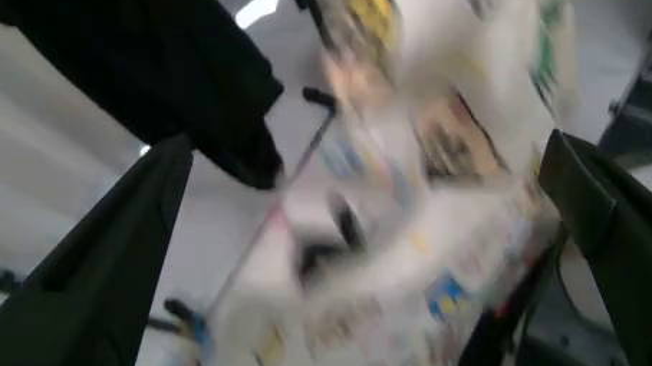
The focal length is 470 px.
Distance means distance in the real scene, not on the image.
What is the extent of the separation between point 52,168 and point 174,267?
43.5 cm

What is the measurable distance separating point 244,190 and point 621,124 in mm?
1115

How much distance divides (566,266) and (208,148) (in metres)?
0.668

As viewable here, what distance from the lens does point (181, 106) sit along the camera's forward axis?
2.448ft

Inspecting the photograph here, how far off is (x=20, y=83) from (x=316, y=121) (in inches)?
30.48

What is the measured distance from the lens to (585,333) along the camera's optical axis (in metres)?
0.326

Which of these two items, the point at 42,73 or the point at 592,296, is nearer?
the point at 592,296

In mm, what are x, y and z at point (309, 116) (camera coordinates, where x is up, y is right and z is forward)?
(201, -49, 1415)

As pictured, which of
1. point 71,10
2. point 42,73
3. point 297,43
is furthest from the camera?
point 297,43

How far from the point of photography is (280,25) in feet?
5.267

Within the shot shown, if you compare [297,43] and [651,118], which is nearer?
[651,118]

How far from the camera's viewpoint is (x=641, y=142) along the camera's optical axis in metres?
0.363

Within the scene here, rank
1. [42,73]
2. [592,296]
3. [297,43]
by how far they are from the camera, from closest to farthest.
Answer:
[592,296] < [42,73] < [297,43]

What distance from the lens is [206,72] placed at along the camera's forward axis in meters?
0.699

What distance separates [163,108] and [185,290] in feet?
2.260

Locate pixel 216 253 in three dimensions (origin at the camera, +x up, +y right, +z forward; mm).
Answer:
(-196, -305, 1312)

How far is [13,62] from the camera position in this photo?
110.4 centimetres

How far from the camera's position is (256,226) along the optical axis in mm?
1312

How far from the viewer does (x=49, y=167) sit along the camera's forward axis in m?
1.280

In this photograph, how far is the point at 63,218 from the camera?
1372 mm

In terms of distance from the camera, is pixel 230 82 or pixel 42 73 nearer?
pixel 230 82

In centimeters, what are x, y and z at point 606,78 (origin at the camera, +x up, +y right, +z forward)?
(27.2, 72.8, 118.1)

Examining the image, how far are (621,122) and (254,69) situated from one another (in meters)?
0.521
